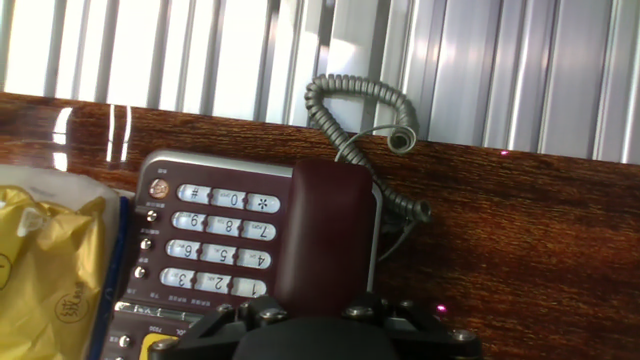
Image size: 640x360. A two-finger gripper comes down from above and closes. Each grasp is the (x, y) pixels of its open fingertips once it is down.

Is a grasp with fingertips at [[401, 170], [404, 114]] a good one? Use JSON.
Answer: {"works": false, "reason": "finger_hits_object"}

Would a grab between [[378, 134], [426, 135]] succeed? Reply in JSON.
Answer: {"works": true}

